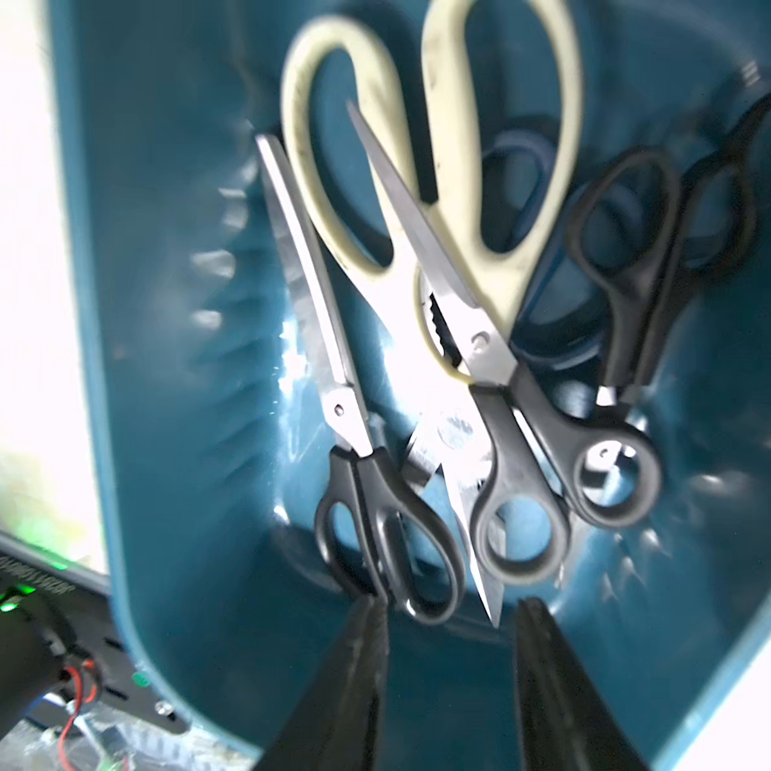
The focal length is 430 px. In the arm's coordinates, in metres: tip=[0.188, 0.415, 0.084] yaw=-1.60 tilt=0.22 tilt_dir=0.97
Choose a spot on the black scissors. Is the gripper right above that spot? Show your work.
Black scissors: at (652, 287)
Going straight down, the gripper lands at: (463, 487)
Offset right in the image: about 0.048 m
Offset up in the image: about 0.062 m
Image right, in the arm's axes = (cos(yaw), sin(yaw)) = (cos(-1.60), sin(-1.60)) = (-0.029, -1.000)
Image up, in the arm's axes = (-sin(yaw), cos(yaw)) = (1.000, -0.029)
Move = offset right * image right + offset up * image up = 0.048 * (-0.029, -1.000) + 0.062 * (1.000, -0.029) = (0.061, -0.050) m
Target = tip + move = (0.188, 0.415) + (0.061, -0.050) = (0.249, 0.365) m
Distance to move = sqrt(0.061^2 + (-0.050)^2) = 0.079 m
Lined up (within 0.02 m)? 0.079 >= 0.02, so no
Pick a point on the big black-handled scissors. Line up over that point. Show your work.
Big black-handled scissors: at (369, 488)
Going straight down, the gripper lands at: (463, 487)
Offset right in the image: about -0.033 m
Offset up in the image: about -0.005 m
Image right, in the arm's axes = (cos(yaw), sin(yaw)) = (cos(-1.60), sin(-1.60)) = (-0.029, -1.000)
Image up, in the arm's axes = (-sin(yaw), cos(yaw)) = (1.000, -0.029)
Move = offset right * image right + offset up * image up = -0.033 * (-0.029, -1.000) + (-0.005) * (1.000, -0.029) = (-0.004, 0.033) m
Target = tip + move = (0.188, 0.415) + (-0.004, 0.033) = (0.184, 0.448) m
Distance to move = sqrt((-0.004)^2 + 0.033^2) = 0.033 m
Lined up already (within 0.02 m)? 0.033 >= 0.02, so no
